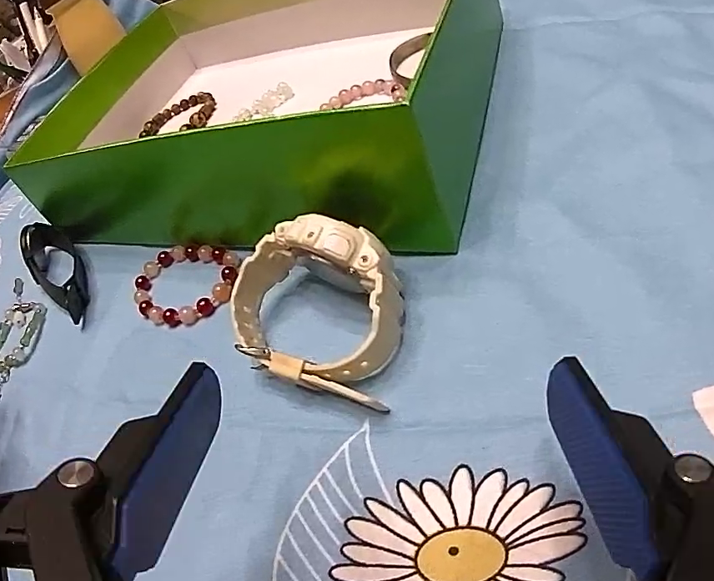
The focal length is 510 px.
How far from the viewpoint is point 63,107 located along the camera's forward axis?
30.2cm

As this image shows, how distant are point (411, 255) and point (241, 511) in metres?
0.122

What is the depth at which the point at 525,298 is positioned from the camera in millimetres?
181

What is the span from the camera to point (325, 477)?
0.551 feet

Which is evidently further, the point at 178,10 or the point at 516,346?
the point at 178,10

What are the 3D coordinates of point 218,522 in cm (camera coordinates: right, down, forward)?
(-5.1, 8.5, 17.0)

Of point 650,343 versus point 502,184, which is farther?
point 502,184

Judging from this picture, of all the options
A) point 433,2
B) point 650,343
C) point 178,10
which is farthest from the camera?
point 178,10

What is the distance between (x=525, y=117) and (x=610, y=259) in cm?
9.9

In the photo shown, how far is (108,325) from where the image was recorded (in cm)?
25.3

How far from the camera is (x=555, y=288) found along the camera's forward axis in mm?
179

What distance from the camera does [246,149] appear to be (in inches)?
7.33

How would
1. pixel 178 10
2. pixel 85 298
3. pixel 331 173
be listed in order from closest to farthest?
pixel 331 173 → pixel 85 298 → pixel 178 10

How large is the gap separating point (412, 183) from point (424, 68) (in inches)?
1.59

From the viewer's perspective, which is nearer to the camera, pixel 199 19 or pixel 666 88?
pixel 666 88

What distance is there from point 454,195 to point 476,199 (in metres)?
0.028

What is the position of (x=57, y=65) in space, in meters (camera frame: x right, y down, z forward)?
(-0.337, -0.235, 0.456)

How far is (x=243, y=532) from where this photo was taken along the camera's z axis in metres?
0.165

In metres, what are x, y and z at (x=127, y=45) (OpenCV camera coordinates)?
(-0.185, -0.187, 0.342)

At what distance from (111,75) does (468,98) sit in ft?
0.914

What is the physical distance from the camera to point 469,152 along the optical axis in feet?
0.699

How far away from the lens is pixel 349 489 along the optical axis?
16.3 cm

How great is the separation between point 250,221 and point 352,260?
7.1 centimetres
